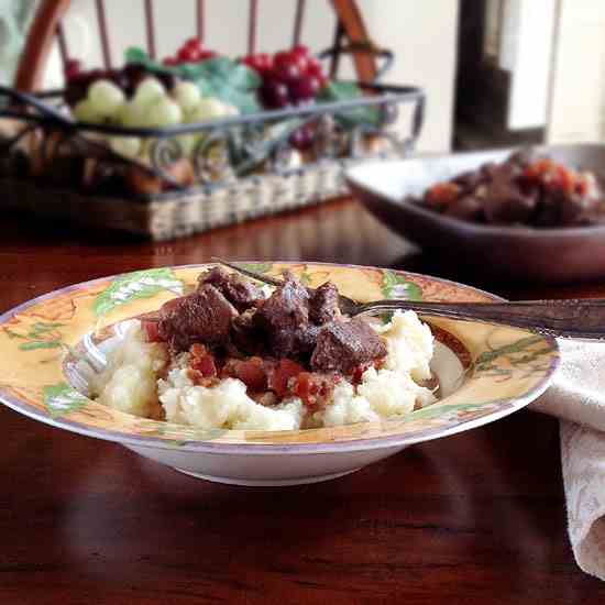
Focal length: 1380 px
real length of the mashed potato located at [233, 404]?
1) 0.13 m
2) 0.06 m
1
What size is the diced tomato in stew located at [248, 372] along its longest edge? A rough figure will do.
0.02 m
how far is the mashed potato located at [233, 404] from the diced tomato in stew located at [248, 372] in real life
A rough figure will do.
0.03 m
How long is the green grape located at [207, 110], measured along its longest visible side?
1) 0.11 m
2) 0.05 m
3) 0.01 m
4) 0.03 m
4
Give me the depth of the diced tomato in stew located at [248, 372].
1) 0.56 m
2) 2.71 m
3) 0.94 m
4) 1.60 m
1
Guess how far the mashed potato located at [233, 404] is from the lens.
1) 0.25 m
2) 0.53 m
2
